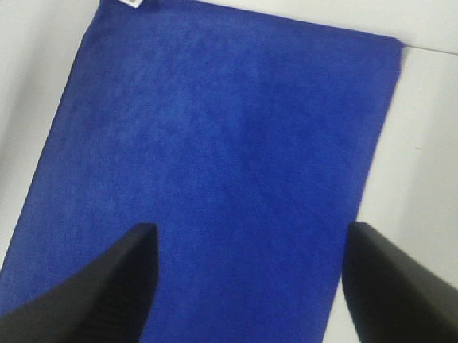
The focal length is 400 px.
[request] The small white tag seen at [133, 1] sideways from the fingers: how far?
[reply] left 0.117 meters
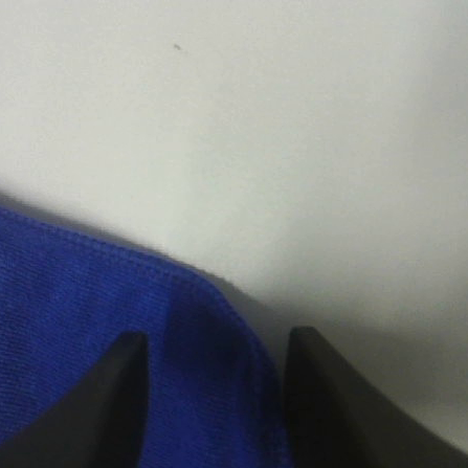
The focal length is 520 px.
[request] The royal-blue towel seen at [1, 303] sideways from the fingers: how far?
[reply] left 0.060 meters
